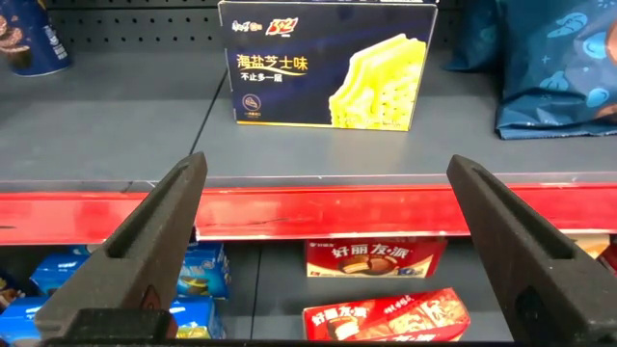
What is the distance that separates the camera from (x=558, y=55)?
0.898ft

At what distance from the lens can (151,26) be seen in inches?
17.50

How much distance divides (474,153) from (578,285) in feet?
0.77

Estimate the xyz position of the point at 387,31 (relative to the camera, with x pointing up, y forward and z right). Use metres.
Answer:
(0.116, 0.253, 0.065)

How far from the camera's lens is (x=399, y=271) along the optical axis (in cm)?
65.0

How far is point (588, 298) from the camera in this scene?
66 mm

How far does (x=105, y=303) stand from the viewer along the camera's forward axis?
0.211ft

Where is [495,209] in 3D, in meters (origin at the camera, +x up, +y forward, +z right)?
(-0.011, 0.095, 0.057)

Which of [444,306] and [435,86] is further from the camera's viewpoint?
[444,306]

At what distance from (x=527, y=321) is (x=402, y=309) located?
46.7 centimetres

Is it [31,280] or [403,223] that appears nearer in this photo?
[403,223]

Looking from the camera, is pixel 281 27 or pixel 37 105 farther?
pixel 37 105

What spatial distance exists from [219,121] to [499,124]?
27.4 cm

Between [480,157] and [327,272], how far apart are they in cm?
45.5

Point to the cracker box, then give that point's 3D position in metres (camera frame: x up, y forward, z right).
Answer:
[323, 66], at (0.093, 0.271, 0.014)

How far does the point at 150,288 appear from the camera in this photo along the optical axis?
0.08 metres

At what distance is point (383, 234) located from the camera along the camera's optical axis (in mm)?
261

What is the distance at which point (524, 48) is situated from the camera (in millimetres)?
300
